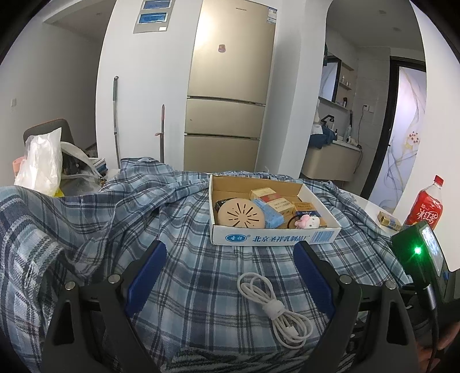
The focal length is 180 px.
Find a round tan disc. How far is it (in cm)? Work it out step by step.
Location: (240, 213)
Edges: (218, 211), (263, 214)
Span in the image = sqrt((263 - 218)**2 + (214 - 211)**2) = 45 px
Actual span ~ 7.8 cm
Distance from the camera = focal length * actual span / span in the image = 180 * 7.8 / 45 = 31.2 cm
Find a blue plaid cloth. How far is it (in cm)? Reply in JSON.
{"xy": [195, 323], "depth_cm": 15.2}
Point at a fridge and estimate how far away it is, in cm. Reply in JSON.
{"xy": [224, 131], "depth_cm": 112.1}
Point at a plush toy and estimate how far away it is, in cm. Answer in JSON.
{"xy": [307, 222], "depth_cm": 29.4}
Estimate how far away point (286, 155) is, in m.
1.402
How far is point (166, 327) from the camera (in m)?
0.129
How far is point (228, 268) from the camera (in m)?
0.232
